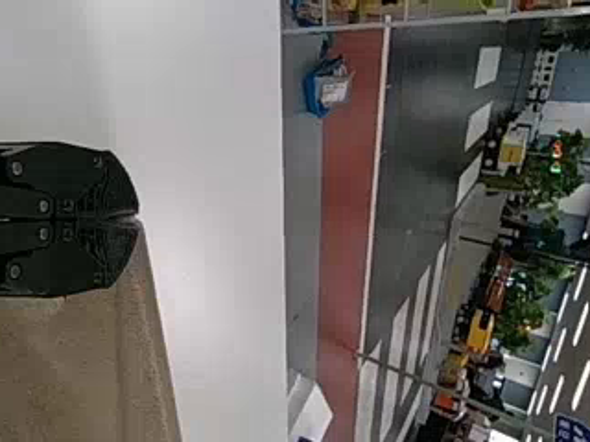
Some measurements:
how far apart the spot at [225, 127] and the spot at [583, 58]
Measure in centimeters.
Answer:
1577.9 centimeters
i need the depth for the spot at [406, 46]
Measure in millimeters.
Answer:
Approximately 3237 millimeters.
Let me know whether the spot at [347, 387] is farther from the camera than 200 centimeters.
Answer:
Yep
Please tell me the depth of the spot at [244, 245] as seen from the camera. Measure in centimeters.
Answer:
I'd estimate 50.6 centimeters.
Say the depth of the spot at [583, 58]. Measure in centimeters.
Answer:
Roughly 1256.3 centimeters.
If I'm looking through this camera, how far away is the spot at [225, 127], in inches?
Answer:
The spot at [225, 127] sits about 17.1 inches away.
